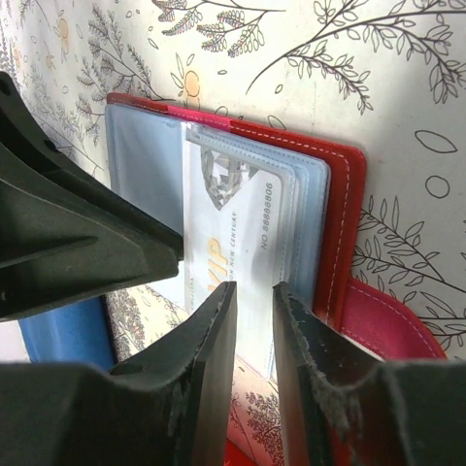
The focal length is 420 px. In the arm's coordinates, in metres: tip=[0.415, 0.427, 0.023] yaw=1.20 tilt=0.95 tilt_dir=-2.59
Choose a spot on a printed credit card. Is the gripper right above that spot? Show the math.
Printed credit card: at (233, 222)
Going straight down, the gripper lands at: (286, 275)
Gap right in the image ≈ -0.021 m
Gap up in the image ≈ 0.018 m
Image right, in the arm's axes = (cos(yaw), sin(yaw)) = (cos(1.20), sin(1.20)) = (0.362, 0.932)
Image up, in the arm's axes = (-sin(yaw), cos(yaw)) = (-0.932, 0.362)
Move = gap right × image right + gap up × image up = -0.021 × (0.362, 0.932) + 0.018 × (-0.932, 0.362) = (-0.024, -0.013) m
Goal = tip + move = (0.415, 0.427) + (-0.024, -0.013) = (0.391, 0.414) m
Distance to move = √((-0.024)² + (-0.013)²) = 0.027 m
Lined up (within 0.02 m)? 0.027 ≥ 0.02, so no
